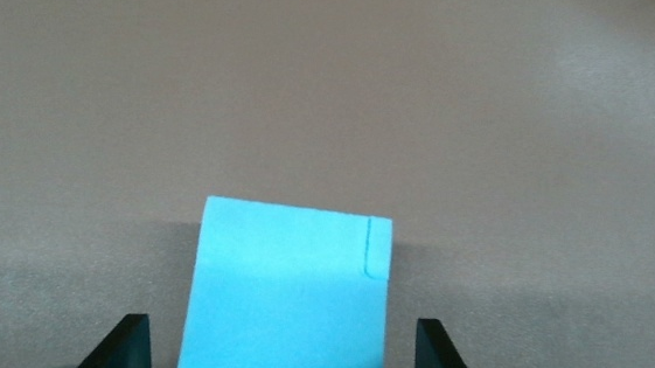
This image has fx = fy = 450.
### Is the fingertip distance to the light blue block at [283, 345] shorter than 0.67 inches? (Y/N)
N

